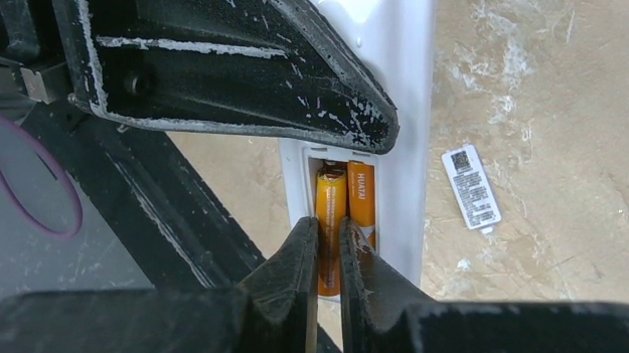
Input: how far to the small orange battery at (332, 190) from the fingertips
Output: 17 millimeters
